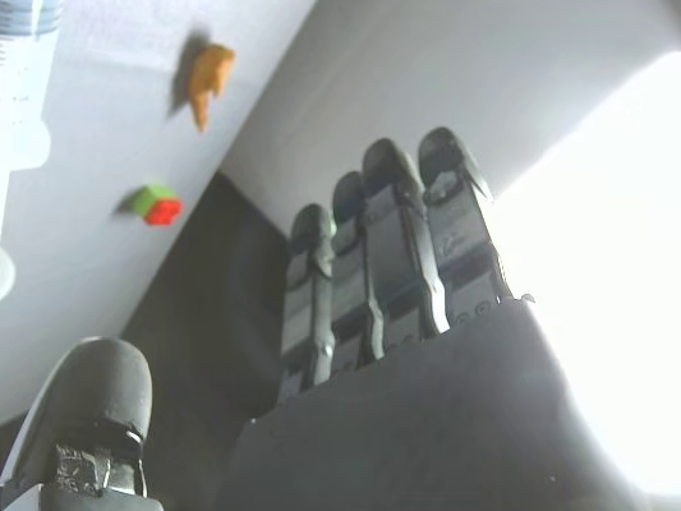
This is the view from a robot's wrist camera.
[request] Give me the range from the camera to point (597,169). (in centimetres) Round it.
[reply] 51 cm
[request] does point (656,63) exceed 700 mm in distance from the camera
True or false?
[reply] false
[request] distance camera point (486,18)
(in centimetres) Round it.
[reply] 49 cm
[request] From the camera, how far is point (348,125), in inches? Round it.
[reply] 23 in
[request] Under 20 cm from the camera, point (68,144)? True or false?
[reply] false
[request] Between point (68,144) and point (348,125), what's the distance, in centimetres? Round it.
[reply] 35 cm
